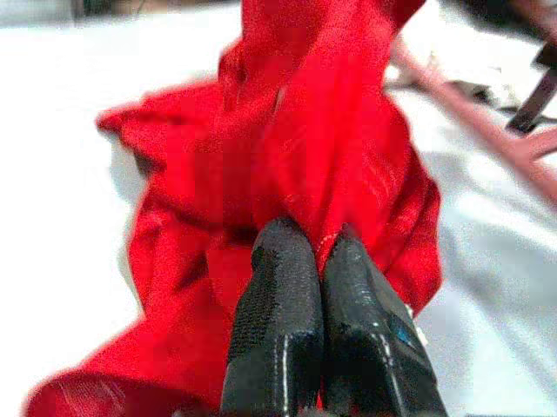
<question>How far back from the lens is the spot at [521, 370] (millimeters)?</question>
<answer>157 millimeters</answer>
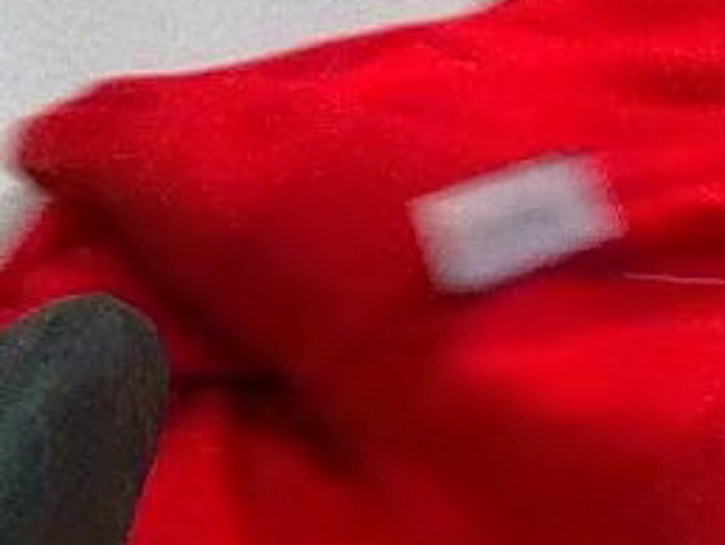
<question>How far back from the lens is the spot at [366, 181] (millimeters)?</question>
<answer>207 millimeters</answer>
